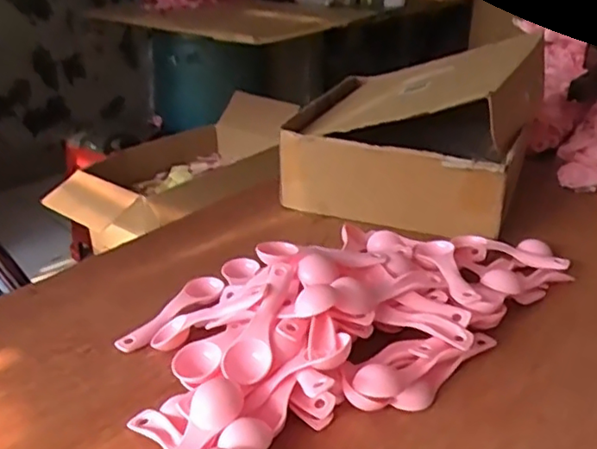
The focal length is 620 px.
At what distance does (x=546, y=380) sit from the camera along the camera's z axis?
465 millimetres

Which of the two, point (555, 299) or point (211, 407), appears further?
point (555, 299)

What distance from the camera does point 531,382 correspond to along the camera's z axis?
46.5 centimetres

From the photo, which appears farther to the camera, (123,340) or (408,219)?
(408,219)

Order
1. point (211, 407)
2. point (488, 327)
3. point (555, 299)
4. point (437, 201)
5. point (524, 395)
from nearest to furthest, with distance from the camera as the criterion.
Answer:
point (211, 407), point (524, 395), point (488, 327), point (555, 299), point (437, 201)

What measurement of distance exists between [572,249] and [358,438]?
0.35m

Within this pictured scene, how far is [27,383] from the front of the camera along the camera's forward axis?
47.7cm

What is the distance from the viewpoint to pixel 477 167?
0.63m

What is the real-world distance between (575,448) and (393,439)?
0.386 ft

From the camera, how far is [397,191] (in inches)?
28.14

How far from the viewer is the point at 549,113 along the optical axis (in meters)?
0.91

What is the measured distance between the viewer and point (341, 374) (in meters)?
0.45

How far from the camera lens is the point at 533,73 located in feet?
2.42

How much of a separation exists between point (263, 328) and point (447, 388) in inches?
5.67

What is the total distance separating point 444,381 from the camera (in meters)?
0.47

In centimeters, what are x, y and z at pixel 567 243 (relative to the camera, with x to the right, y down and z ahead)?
(28.8, 2.0, 66.2)

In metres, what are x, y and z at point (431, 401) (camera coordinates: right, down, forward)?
(0.097, 0.128, 0.448)

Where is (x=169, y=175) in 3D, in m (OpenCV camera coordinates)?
(-0.511, -0.193, 2.448)

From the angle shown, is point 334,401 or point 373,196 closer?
point 334,401

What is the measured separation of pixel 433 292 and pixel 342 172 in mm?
246

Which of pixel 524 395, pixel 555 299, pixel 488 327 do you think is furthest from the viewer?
pixel 555 299

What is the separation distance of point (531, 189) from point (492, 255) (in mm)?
224

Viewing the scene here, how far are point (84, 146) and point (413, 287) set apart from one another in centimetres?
249.8
